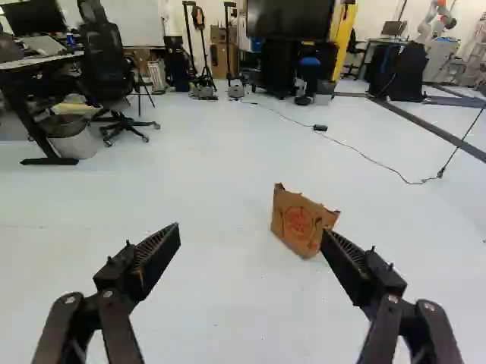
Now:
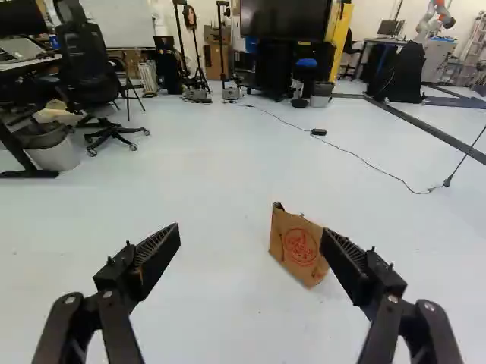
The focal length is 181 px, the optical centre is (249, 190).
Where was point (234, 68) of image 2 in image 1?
[239, 67]
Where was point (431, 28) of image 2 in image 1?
[433, 29]
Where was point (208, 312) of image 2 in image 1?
[216, 277]
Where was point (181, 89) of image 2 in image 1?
[189, 87]
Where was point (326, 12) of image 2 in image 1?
[330, 13]
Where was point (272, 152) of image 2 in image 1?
[275, 145]
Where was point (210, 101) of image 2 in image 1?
[216, 98]
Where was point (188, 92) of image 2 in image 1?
[195, 90]
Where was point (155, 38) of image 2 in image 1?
[165, 37]
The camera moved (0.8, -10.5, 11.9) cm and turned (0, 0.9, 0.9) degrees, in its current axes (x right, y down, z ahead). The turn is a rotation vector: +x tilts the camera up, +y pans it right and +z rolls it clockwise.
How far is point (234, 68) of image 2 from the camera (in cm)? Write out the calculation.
Match in image 1: (239, 67)
Lens distortion: small
Without the rotation = (239, 67) rotated by (0, -0.9, -0.9) degrees = (234, 67)
Shift in y = 67 − 68 = -1 px, too small to triangulate
Estimated depth ≈ 493.9 cm
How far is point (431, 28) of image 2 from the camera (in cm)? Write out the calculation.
Match in image 1: (433, 29)
Lens distortion: too large to triangulate
Estimated depth ≈ 312.1 cm
